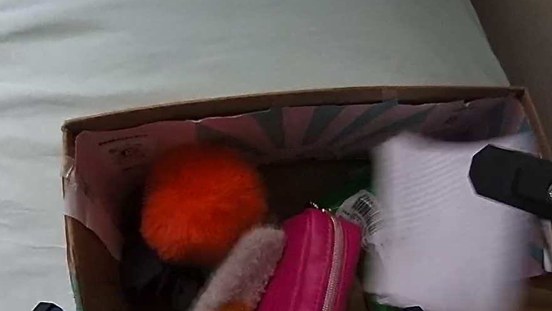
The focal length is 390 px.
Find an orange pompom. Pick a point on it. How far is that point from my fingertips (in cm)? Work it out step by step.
Where the fingertips would meet: pixel (232, 302), depth ≈ 13.1 cm
Orange pompom: pixel (204, 195), depth ≈ 19.5 cm
Ahead = object depth - fingertip depth = 19.5 - 13.1 = 6.4 cm
Right of the fingertips ≈ -1.4 cm
Down from the fingertips ≈ -3.8 cm
Total distance = sqrt(ahead^2 + right^2 + down^2) = sqrt(6.4^2 + (-1.4)^2 + (-3.8)^2) = 7.6 cm
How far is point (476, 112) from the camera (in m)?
0.24
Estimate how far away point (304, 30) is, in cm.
32.0
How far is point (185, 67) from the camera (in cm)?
29.4
